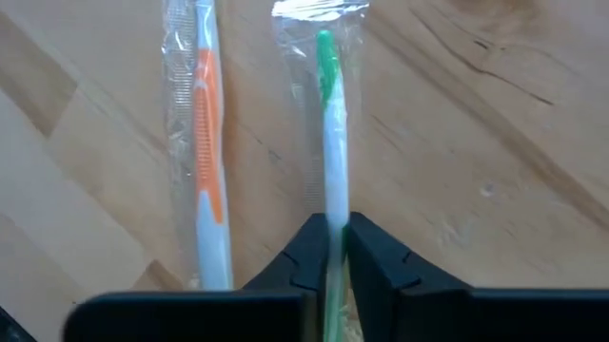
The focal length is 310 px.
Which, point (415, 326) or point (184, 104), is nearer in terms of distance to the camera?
point (415, 326)

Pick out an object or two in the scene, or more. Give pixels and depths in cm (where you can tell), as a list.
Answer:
- green toothbrush [326, 142]
- orange toothbrush [206, 162]: 10.8 cm

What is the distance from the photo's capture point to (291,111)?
0.341 feet

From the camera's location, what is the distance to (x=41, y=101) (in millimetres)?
126

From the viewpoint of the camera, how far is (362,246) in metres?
0.08

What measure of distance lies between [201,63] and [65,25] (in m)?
0.06

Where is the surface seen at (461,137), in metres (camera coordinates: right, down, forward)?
(0.046, -0.011, 0.094)

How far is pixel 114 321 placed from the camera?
3.5 cm

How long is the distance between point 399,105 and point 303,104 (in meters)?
0.03

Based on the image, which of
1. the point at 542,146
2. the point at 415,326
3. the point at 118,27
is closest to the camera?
the point at 415,326

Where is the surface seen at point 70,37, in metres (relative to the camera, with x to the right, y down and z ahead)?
(-0.092, -0.051, 0.117)

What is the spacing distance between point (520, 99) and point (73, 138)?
16.3cm

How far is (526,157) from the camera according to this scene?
0.09m

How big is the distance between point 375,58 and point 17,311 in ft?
0.68

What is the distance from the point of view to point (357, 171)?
103mm

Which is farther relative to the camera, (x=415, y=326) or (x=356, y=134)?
(x=356, y=134)

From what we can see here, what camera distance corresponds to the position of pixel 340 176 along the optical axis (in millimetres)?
97

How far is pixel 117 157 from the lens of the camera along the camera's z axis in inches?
4.85
